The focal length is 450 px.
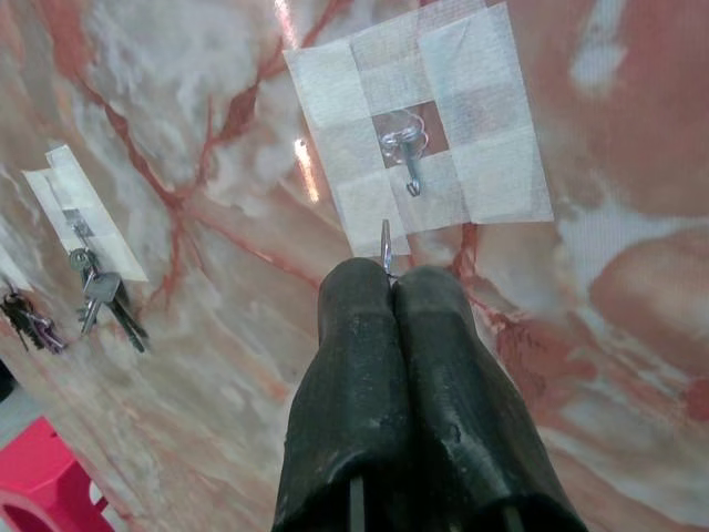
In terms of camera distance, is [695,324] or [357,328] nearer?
[357,328]

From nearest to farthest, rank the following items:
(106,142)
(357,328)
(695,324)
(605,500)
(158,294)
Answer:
(357,328), (695,324), (605,500), (106,142), (158,294)

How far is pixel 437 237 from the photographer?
0.21 m

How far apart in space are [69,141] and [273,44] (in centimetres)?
19.7

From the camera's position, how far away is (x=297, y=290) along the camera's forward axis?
0.884 ft

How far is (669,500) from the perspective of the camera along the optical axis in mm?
216

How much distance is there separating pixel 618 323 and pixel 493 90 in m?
0.11

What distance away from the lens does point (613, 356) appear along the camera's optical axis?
19.4 centimetres

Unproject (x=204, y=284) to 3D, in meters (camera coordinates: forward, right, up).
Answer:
(0.313, -0.107, -0.013)

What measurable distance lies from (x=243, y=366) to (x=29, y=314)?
32.4 cm

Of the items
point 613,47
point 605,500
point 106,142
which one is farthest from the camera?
point 106,142

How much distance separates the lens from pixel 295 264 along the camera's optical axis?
259mm

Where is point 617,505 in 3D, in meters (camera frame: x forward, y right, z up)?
(0.234, 0.140, -0.128)

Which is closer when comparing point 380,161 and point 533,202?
point 533,202

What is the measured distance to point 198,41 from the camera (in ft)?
0.71

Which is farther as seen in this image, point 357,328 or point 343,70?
point 343,70

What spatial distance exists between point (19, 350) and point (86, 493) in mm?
439

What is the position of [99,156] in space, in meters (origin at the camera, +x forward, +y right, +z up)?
(0.300, -0.175, 0.074)

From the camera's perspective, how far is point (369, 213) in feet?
0.71

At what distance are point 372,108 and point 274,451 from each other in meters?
0.31

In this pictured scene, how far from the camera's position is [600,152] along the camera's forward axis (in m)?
0.16

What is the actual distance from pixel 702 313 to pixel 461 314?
0.471 ft

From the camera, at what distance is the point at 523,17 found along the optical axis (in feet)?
0.49
